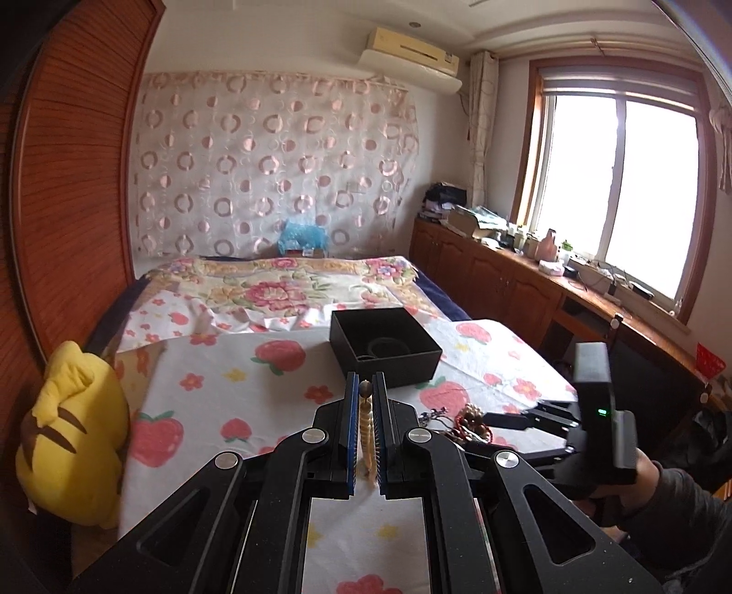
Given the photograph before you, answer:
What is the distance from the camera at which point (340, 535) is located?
0.190m

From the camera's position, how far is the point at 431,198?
224.5 centimetres

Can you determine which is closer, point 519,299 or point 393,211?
point 519,299

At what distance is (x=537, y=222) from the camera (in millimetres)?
1830

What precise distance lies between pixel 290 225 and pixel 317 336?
182.6 cm

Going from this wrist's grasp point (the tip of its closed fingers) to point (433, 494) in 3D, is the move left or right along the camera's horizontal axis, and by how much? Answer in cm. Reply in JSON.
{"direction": "right", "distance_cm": 1.6}

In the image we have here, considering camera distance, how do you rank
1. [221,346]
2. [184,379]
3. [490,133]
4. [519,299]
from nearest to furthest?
[184,379] < [221,346] < [519,299] < [490,133]

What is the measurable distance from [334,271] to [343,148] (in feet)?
3.680

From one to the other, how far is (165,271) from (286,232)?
113.0 cm

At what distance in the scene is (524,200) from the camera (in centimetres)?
178.2

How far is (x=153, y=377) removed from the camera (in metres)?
0.304

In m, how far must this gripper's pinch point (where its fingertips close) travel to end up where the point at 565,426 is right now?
0.227

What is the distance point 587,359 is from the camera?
16.6 cm

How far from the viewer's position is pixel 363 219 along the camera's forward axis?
222.1 cm

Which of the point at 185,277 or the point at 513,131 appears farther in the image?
the point at 513,131

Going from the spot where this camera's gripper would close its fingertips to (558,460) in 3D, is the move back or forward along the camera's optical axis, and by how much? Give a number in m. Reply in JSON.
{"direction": "forward", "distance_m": 0.042}

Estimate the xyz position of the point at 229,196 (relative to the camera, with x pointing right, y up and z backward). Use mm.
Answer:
(-999, 841, -1769)

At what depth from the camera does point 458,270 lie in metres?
1.950

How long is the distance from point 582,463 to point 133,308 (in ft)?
3.884

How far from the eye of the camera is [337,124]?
1785mm

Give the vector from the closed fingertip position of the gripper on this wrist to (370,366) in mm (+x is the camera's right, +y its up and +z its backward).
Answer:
(6, -34, -210)

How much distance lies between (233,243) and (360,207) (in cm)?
104.7

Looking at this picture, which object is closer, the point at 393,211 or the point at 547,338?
the point at 547,338

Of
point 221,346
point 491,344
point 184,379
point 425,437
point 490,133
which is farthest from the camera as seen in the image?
point 490,133

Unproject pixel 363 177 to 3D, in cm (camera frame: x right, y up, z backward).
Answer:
(-2.2, 106.0, -205.4)

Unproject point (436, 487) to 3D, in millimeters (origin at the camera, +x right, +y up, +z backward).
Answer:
(17, -42, -56)

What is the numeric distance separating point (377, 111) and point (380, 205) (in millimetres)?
812
